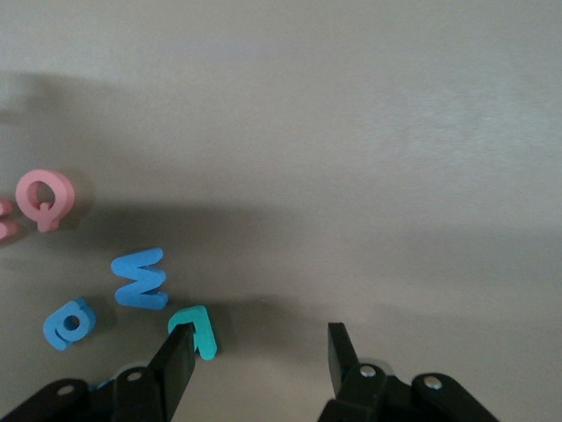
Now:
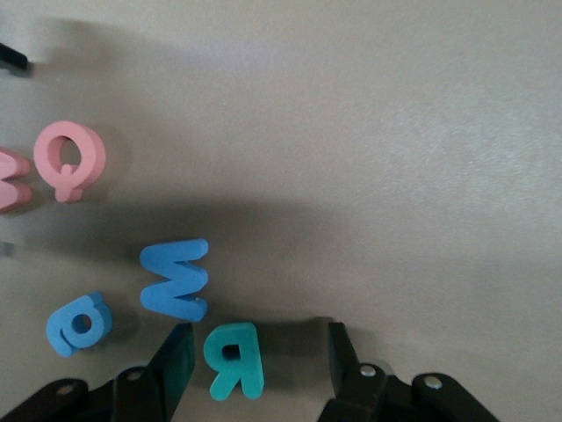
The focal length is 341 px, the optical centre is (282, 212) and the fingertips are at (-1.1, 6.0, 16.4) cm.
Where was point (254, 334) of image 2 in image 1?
[205, 313]
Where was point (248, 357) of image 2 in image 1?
[202, 330]
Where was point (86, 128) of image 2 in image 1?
[55, 173]
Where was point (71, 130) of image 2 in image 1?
[44, 176]
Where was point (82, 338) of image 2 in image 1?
[74, 334]
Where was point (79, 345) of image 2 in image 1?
[71, 339]
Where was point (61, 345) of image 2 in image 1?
[57, 341]
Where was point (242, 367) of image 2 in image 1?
[198, 337]
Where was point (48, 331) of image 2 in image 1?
[45, 331]
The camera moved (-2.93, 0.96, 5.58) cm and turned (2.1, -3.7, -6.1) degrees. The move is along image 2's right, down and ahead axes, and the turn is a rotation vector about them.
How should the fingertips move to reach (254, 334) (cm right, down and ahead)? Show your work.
Same point in image 1: (205, 313)
Lens distortion: small
Corrected for the turn = (205, 313) rotated by (-2.1, 3.7, 6.1) degrees = (216, 318)
Parallax in x = 216 - 254 = -38 px
Pixels from centre = 216 - 282 = -66 px
Depth = (focal length * move right - pixels from centre * move ahead) / parallax = (341 * (-2.93) - (-66) * 5.58) / (-38) = (-999.13 - (-368.28)) / (-38) = -630.85 / (-38) = 16.6 cm
Right of the camera = (x - centre x) * depth / focal length = (254 - 282) * 16.6 / 341 = -1.4 cm
Down from the camera = (y - centre y) * depth / focal length = (334 - 212) * 16.6 / 341 = 5.9 cm
Offset = (right, down, depth) - fingertips = (-1.4, 5.9, 16.6) - (-1.1, 6.0, 16.4) = (-0.3, -0.1, 0.2) cm
Would closing now pinch that exact spot? yes
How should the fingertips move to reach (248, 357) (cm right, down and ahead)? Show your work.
Same point in image 1: (202, 330)
Lens distortion: small
Corrected for the turn = (202, 330) rotated by (-2.1, 3.7, 6.1) degrees = (211, 334)
Parallax in x = 211 - 248 = -37 px
Pixels from centre = 211 - 282 = -71 px
Depth = (focal length * move right - pixels from centre * move ahead) / parallax = (341 * (-2.93) - (-71) * 5.58) / (-37) = (-999.13 - (-396.18)) / (-37) = -602.95 / (-37) = 16.3 cm
Right of the camera = (x - centre x) * depth / focal length = (248 - 282) * 16.3 / 341 = -1.6 cm
Down from the camera = (y - centre y) * depth / focal length = (357 - 212) * 16.3 / 341 = 6.9 cm
Offset = (right, down, depth) - fingertips = (-1.6, 6.9, 16.3) - (-1.1, 6.0, 16.4) = (-0.5, 0.9, -0.1) cm
Would closing now pinch that exact spot? yes
